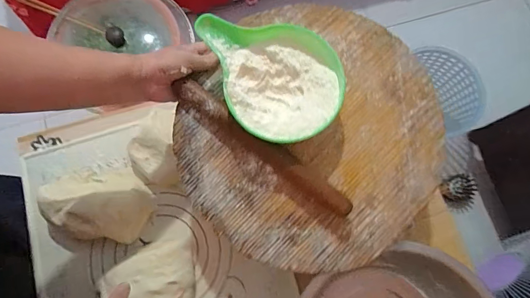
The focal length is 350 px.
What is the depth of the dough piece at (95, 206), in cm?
58.1
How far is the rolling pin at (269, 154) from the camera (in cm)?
46.3
